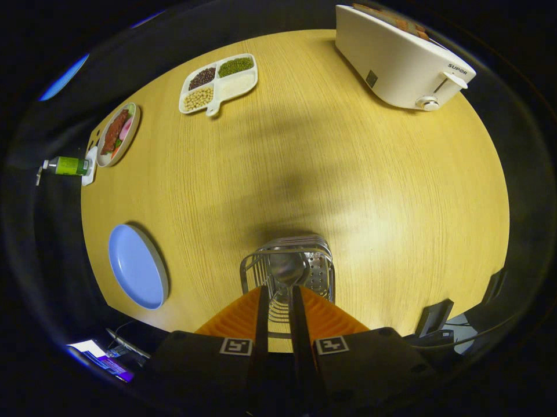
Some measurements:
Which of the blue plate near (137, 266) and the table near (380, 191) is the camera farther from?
The blue plate
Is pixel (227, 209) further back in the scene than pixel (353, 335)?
Yes
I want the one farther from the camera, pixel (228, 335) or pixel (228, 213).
Pixel (228, 213)
